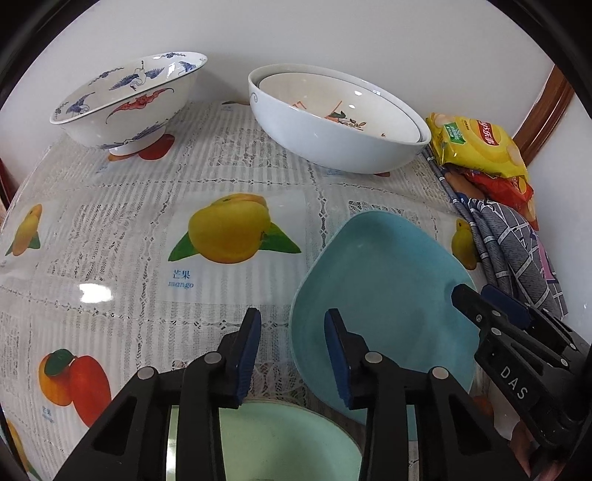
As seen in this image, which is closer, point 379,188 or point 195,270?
point 195,270

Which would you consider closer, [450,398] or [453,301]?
[450,398]

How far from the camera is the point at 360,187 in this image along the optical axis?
20.4 centimetres

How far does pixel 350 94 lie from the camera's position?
24.1cm

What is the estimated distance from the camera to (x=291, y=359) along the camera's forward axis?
0.413ft

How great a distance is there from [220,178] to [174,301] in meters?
0.11

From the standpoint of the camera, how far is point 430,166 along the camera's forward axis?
0.28 metres

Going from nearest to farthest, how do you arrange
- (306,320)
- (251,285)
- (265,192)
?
(306,320)
(251,285)
(265,192)

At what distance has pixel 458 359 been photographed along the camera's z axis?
0.411 feet

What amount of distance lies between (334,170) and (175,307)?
0.603ft

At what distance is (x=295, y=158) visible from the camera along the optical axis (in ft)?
0.70

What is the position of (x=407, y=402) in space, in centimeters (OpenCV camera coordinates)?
(4.1, 5.1, 6.2)

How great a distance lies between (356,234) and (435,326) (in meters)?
0.10

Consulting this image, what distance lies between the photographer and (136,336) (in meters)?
0.11

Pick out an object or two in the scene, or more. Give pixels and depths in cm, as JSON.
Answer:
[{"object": "blue-and-red painted footed bowl", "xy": [125, 107], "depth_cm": 11.1}, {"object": "mint green plate", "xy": [281, 436], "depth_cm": 8.7}, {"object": "light blue squarish plate", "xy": [381, 282], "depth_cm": 15.5}]

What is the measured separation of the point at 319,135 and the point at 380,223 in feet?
0.26

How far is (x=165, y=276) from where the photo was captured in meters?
0.13

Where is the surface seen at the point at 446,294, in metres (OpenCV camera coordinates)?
(0.126, 0.030, 0.154)
